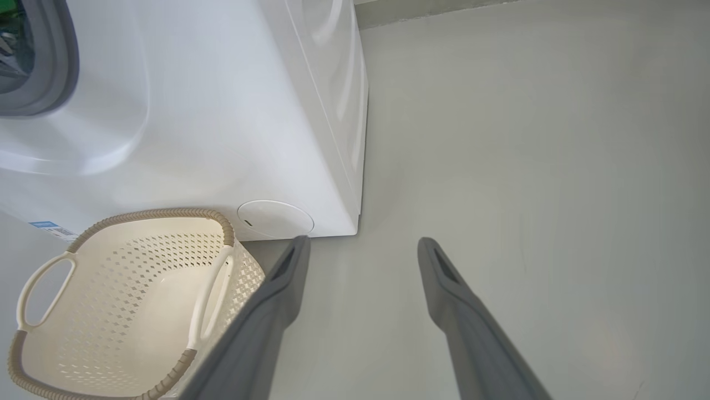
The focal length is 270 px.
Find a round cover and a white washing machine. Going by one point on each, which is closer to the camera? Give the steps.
Round cover: pixel (276, 219), depth ≈ 37.3 cm
White washing machine: pixel (221, 111), depth ≈ 22.8 cm
Compare the depths: 22.8 < 37.3
Answer: white washing machine
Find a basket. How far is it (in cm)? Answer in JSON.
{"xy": [221, 223], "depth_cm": 31.9}
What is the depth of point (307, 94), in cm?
23.6
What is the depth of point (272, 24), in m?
0.179
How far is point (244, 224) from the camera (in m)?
0.388
